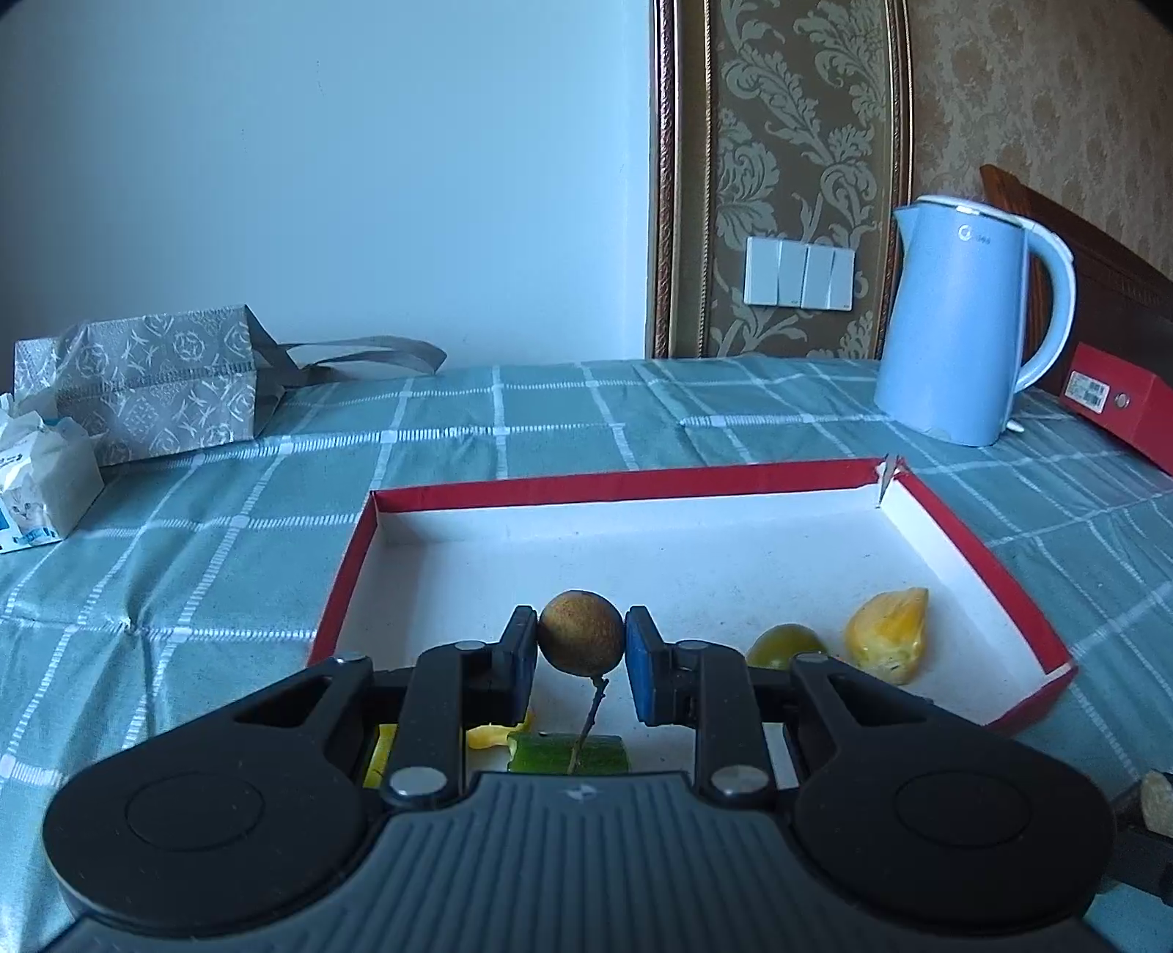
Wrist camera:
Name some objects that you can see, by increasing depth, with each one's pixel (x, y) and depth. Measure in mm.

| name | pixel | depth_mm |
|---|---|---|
| green cucumber piece | [537, 753] | 150 |
| green round fruit | [776, 648] | 189 |
| yellow fruit | [885, 638] | 199 |
| white red-rimmed box | [726, 555] | 281 |
| silver patterned gift bag | [148, 386] | 367 |
| blue electric kettle | [950, 370] | 418 |
| white light switch | [762, 256] | 628 |
| white light switch | [792, 269] | 643 |
| white light switch | [816, 286] | 658 |
| white light switch | [841, 277] | 658 |

